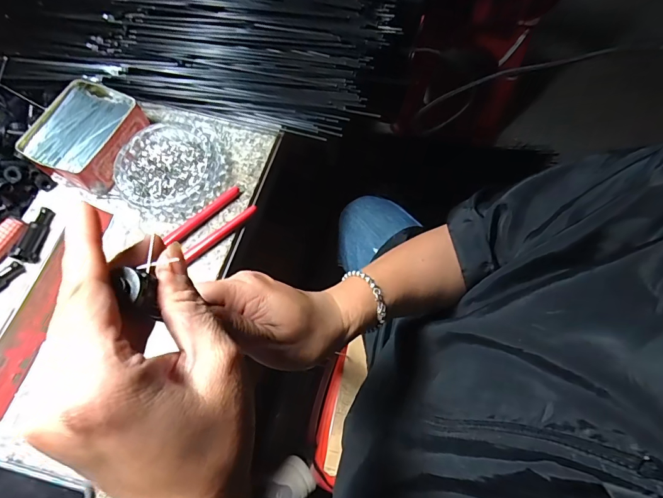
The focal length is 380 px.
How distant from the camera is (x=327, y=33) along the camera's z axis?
501 millimetres

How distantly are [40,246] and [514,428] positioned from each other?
1.652 feet

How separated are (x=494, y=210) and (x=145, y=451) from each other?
312 mm

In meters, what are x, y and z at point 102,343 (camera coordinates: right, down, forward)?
(-0.076, 0.031, 0.125)

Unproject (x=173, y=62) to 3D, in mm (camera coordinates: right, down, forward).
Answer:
(-207, -243, 490)

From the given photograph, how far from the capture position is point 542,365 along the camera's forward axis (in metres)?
0.245

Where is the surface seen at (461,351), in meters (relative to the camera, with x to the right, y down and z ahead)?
(0.105, 0.083, 0.311)

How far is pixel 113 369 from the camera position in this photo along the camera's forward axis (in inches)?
4.78

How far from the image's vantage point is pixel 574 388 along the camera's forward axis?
0.220 metres

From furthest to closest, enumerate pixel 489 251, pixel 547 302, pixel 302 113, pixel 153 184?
pixel 302 113 > pixel 153 184 > pixel 489 251 > pixel 547 302

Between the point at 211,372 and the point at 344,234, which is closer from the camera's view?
the point at 211,372

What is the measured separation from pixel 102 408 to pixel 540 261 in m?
0.292

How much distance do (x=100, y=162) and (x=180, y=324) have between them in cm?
39.7

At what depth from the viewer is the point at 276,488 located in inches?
28.42

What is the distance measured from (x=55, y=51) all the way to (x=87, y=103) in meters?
0.090

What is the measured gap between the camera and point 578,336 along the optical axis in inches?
8.75

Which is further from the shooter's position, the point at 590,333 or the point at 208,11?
the point at 208,11

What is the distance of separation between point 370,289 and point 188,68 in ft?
1.296

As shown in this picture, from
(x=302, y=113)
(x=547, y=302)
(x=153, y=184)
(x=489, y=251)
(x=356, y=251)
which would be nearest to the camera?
(x=547, y=302)

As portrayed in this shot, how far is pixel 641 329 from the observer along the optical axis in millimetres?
203

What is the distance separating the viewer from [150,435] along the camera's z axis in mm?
124

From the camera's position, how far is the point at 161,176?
458 millimetres

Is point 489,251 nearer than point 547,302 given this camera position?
No
